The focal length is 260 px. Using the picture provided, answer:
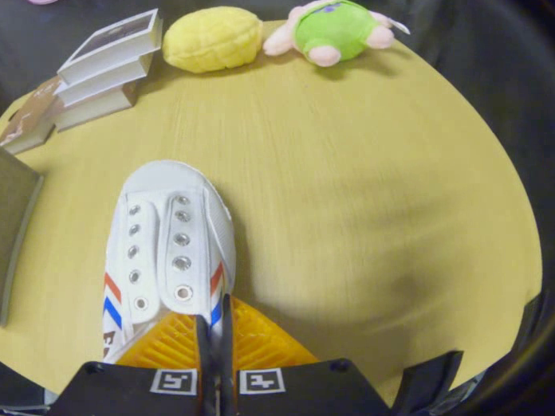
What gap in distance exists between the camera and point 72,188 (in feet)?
0.88

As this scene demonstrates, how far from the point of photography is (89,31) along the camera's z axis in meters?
0.47

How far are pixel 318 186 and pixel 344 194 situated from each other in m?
0.03

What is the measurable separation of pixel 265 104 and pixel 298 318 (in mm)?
278

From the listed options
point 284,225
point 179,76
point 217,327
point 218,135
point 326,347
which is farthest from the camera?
point 179,76

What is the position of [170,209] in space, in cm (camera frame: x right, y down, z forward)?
(-6.4, 0.1, 14.7)

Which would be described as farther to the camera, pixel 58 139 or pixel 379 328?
pixel 58 139

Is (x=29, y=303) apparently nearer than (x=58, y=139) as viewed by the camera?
Yes

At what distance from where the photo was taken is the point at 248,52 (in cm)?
32.2

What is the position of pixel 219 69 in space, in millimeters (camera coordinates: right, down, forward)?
(-81, -255, 358)

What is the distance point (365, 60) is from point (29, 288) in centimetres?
62.4

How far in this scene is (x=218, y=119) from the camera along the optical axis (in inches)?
11.84

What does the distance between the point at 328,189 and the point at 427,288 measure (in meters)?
0.14

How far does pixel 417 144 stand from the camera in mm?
264

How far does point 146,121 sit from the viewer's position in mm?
312

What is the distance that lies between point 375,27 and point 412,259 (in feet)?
1.07

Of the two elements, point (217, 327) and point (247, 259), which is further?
point (247, 259)

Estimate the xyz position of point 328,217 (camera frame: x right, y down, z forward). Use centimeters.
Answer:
(4.6, 1.0, 23.4)

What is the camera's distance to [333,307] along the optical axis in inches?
7.85

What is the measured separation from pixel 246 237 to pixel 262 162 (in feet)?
0.30

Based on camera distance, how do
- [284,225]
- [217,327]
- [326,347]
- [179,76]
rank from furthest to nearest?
1. [179,76]
2. [284,225]
3. [326,347]
4. [217,327]

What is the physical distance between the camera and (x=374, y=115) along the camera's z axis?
0.942 feet

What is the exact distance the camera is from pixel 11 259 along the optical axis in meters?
0.20
